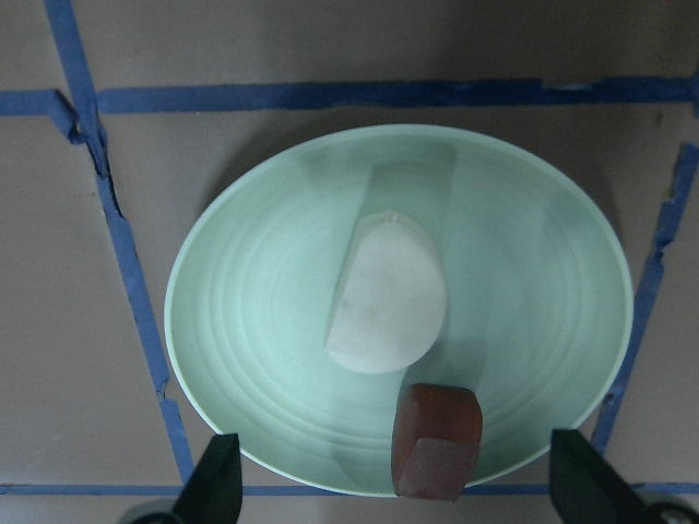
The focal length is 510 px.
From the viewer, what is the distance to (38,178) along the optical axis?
0.691ft

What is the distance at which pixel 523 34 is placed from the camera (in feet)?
0.598

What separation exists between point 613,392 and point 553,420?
1.81 inches

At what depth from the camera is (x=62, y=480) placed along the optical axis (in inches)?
12.17

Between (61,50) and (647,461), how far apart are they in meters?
0.357

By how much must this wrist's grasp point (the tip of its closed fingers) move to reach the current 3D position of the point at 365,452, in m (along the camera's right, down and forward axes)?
(-0.005, 0.044, 0.112)

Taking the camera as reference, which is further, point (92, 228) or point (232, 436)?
point (92, 228)

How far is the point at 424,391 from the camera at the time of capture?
0.780 feet

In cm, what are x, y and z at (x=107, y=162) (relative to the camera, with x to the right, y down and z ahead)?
(-10.0, -4.2, 20.7)

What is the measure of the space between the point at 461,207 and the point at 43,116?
171mm

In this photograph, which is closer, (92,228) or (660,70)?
(660,70)

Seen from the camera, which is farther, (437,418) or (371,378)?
(371,378)

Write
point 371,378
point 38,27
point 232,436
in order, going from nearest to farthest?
point 232,436 < point 38,27 < point 371,378

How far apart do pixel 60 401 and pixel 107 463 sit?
52mm

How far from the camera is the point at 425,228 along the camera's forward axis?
215mm

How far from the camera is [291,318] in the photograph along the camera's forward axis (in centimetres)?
23.9

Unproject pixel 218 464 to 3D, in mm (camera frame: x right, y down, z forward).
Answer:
(-33, 50, 126)

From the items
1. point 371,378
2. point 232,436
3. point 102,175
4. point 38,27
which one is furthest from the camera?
point 371,378

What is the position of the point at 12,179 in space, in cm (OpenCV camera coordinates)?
(-14.2, -3.5, 21.1)

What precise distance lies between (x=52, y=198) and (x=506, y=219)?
192 mm

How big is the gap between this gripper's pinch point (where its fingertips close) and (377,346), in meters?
0.043

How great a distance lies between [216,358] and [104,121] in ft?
0.371

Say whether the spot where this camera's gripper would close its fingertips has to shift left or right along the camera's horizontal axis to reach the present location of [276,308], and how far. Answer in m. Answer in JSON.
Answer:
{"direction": "left", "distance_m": 0.048}

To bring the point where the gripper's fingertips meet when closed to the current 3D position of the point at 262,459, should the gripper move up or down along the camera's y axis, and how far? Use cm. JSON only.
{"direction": "down", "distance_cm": 4.0}

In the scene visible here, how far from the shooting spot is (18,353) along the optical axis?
0.258 metres

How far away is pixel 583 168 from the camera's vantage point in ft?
0.679

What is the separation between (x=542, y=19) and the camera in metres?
0.180
